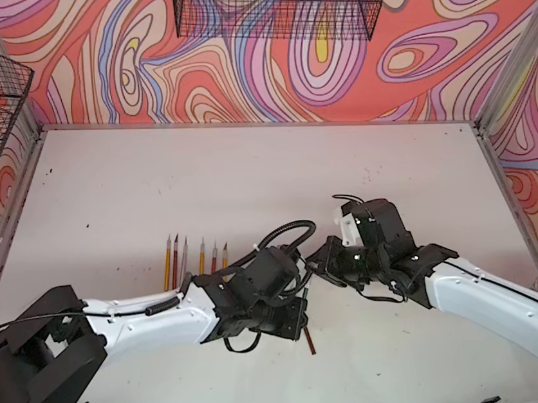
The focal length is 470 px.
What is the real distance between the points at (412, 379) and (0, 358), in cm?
69.3
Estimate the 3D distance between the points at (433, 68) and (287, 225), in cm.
70.4
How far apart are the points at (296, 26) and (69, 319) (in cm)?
81.1
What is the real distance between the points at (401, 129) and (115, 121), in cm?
75.6
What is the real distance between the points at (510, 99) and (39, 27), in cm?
112.9
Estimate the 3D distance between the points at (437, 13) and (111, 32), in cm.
72.4
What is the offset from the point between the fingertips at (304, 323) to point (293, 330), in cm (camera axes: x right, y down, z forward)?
-3.2, -2.2, -9.9
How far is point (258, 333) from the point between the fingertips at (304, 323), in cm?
12.9
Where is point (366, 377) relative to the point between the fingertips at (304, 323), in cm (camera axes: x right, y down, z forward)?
11.2, 10.0, 1.0
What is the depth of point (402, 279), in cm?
64.0
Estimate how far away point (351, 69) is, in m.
1.148
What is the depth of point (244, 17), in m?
1.047
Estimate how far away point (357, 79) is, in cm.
116.8
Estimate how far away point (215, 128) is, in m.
1.255
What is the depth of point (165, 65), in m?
1.136
